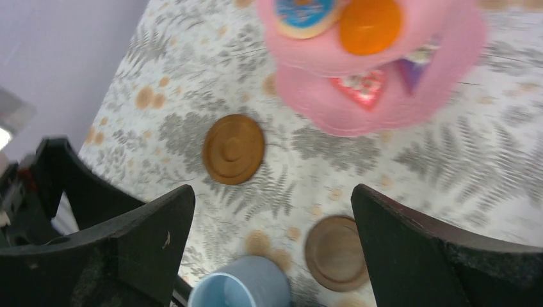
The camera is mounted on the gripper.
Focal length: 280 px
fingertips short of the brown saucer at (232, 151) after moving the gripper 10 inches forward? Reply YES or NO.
NO

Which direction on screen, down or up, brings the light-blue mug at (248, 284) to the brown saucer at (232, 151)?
Up

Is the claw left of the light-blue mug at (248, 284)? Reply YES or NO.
NO

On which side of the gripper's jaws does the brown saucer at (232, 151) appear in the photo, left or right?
Left

